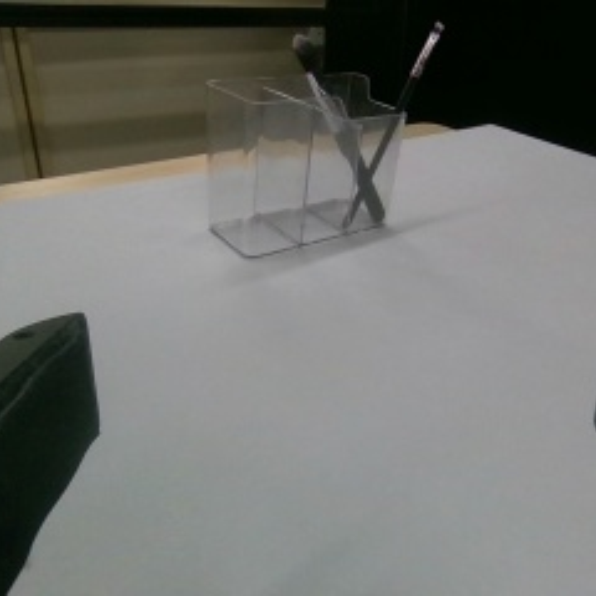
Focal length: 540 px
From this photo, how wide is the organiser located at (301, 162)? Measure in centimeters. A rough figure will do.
13 cm or so.
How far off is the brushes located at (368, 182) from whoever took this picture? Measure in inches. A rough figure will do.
15 in, roughly.
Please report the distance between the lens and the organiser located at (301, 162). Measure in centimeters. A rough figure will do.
Approximately 34 cm.
